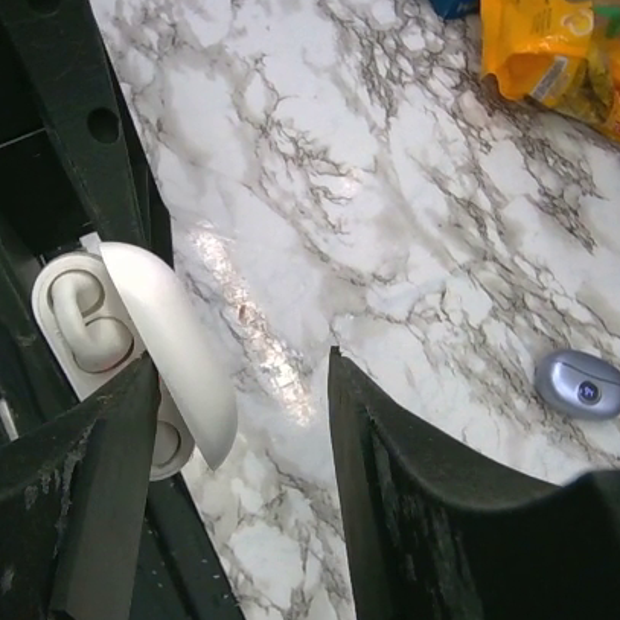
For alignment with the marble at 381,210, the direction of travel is right.
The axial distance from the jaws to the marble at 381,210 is 11.6 in.
